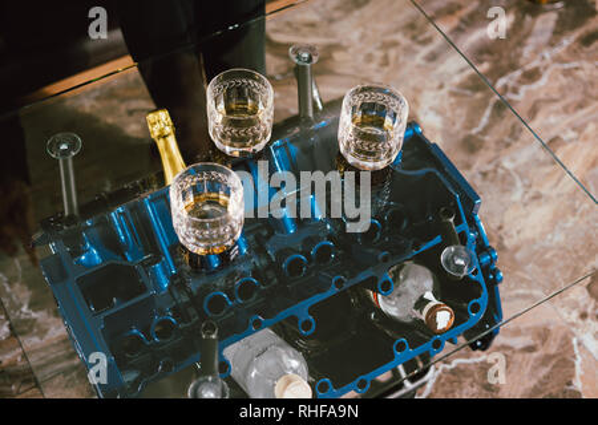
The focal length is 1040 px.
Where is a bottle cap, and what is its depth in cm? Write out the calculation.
Position in the image: (291, 387)
Opposite edges: (274, 387), (310, 388)
Apparent span = √((310 - 274)² + (388 - 387)²) = 36 px
True span ≈ 4.1 cm
Distance = focal length · true span / apparent span = 1040 · 4.1 / 36 = 118.4 cm
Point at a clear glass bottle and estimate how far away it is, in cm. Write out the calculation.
Position in the image: (269, 367)
Opposite edges: (227, 347), (311, 392)
Apparent span = √((311 - 227)² + (392 - 347)²) = 95 px
True span ≈ 11.3 cm
Distance = focal length · true span / apparent span = 1040 · 11.3 / 95 = 123.7 cm
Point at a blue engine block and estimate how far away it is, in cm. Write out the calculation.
Position in the image: (269, 274)
Opposite edges: (53, 294), (492, 250)
Apparent span = √((492 - 53)² + (294 - 250)²) = 441 px
True span ≈ 53.9 cm
Distance = focal length · true span / apparent span = 1040 · 53.9 / 441 = 127.1 cm
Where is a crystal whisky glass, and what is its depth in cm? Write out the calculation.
Position in the image: (207, 207)
Opposite edges: (203, 162), (210, 254)
Apparent span = √((210 - 203)² + (254 - 162)²) = 92 px
True span ≈ 11.1 cm
Distance = focal length · true span / apparent span = 1040 · 11.1 / 92 = 125.5 cm
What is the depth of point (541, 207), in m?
1.385
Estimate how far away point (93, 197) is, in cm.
133.6
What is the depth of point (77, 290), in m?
1.253
